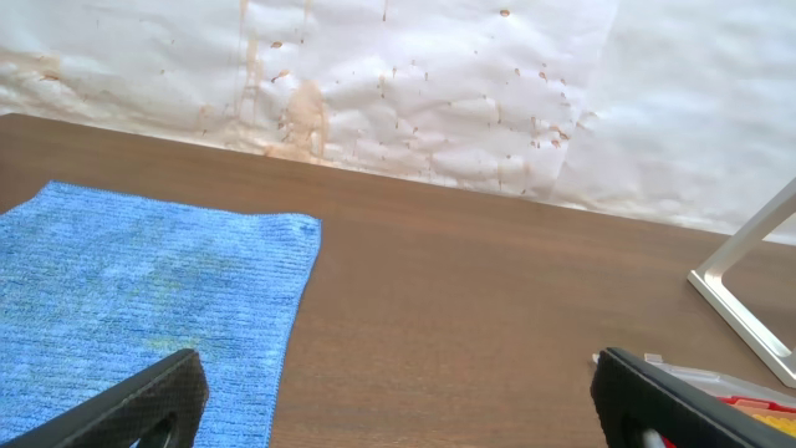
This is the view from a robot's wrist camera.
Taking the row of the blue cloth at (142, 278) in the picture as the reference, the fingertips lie below it.
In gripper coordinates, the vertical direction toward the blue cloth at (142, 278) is down.
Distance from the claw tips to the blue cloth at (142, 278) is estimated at 32.3 cm.
